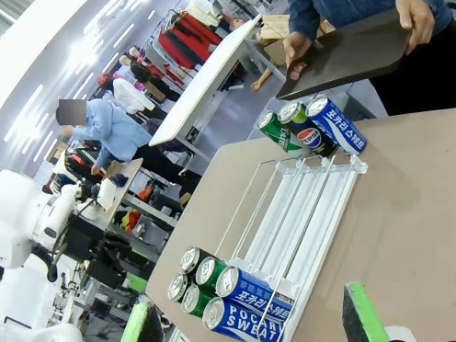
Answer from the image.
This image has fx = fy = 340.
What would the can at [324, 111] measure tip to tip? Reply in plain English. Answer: The estimated length of the can at [324, 111] is 0.138 metres.
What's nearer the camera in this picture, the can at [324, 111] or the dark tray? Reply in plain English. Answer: Checking the can at [324, 111] against the dark tray, the one with less depth is the can.
